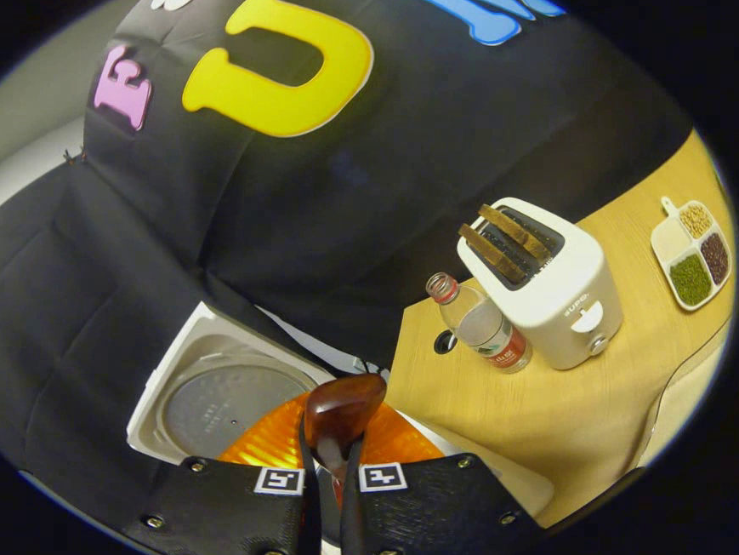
The Euclidean distance from the wooden spoon near <338, 412> to the spot at pixel <123, 282> measures 76 centimeters.
The Euclidean distance from the spot at pixel <181, 259> to the spot at pixel <265, 132> measures 37 centimeters.
The Euclidean distance from the spot at pixel <271, 188> to the spot at pixel <201, 89> measures 28 centimeters.
The Euclidean distance from the spot at pixel <274, 254> to the spot at pixel <450, 306> measures 39 centimeters.
The camera sees the spot at pixel <265, 132> at a depth of 38 centimeters.
Along the camera's viewing axis, the wooden spoon near <338, 412> is 8 centimeters out.
Comparing how far the spot at pixel <181, 259> and the spot at pixel <450, 306> are from the camera, the farther is the spot at pixel <181, 259>.
The spot at pixel <123, 282> is at a depth of 50 centimeters.
